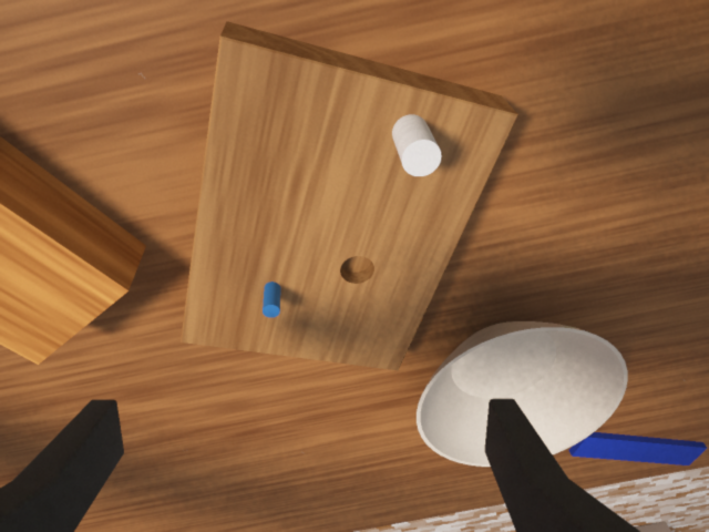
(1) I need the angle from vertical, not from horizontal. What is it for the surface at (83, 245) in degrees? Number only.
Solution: 0
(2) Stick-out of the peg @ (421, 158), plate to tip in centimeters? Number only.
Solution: 2
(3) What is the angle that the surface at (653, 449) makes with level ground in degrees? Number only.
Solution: 1
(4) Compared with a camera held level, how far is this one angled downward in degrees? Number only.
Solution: 53
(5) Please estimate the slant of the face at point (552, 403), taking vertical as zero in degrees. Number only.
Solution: 41
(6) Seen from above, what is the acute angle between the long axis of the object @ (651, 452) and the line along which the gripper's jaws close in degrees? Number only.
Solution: 14
